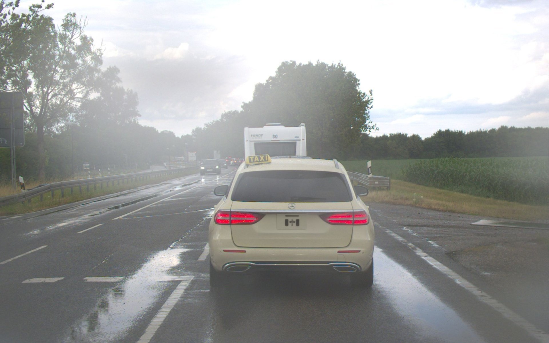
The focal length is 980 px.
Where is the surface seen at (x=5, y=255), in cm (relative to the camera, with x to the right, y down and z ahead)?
(-438, 143, 1607)

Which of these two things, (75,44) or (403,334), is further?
(75,44)

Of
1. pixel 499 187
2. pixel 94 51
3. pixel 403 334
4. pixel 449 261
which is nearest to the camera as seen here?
pixel 403 334

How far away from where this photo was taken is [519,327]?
350 inches

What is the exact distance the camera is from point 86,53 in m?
59.7

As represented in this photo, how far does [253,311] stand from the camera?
9.96 metres

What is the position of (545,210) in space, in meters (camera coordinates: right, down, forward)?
(9.00, 1.38, 32.29)

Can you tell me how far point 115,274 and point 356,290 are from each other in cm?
396

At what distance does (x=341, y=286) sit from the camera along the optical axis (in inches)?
393

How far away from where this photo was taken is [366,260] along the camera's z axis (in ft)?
32.8

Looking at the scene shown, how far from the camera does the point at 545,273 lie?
13.4 meters

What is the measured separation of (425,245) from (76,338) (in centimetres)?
905

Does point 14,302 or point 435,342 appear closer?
point 435,342

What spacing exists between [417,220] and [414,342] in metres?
15.2

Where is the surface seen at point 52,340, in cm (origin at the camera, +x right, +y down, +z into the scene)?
(-189, 147, 843)

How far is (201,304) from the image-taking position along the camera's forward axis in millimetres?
10012

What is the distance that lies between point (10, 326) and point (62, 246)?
8.03 meters

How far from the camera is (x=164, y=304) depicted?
33.7 ft

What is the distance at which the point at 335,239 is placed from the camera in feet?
32.9

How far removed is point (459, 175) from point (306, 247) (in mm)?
47977

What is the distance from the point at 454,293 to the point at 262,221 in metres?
2.54

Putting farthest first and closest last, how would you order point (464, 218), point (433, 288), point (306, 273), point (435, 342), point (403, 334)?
point (464, 218), point (433, 288), point (306, 273), point (403, 334), point (435, 342)

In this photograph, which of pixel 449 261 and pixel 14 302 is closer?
pixel 14 302
